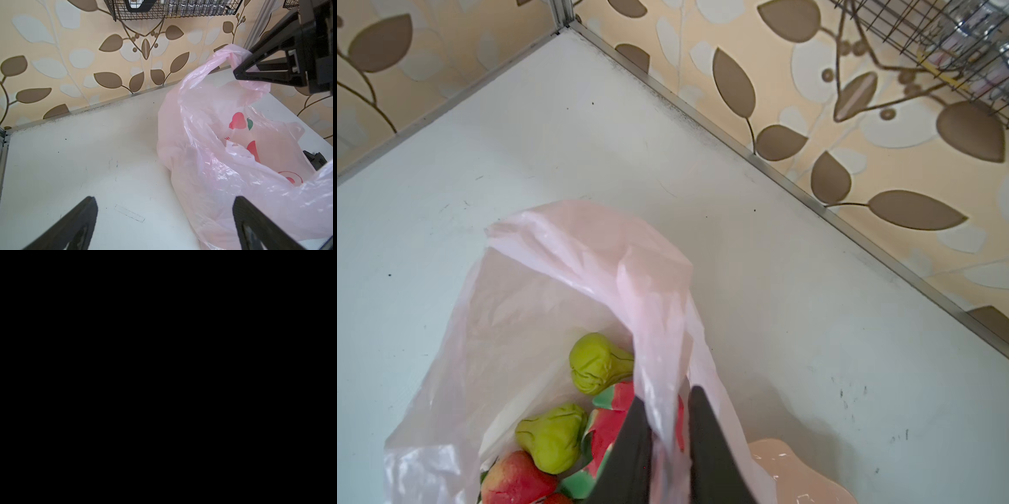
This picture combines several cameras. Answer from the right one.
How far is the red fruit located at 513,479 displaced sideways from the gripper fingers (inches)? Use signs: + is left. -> 6.4
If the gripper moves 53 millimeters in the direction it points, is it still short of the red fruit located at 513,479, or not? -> Yep.
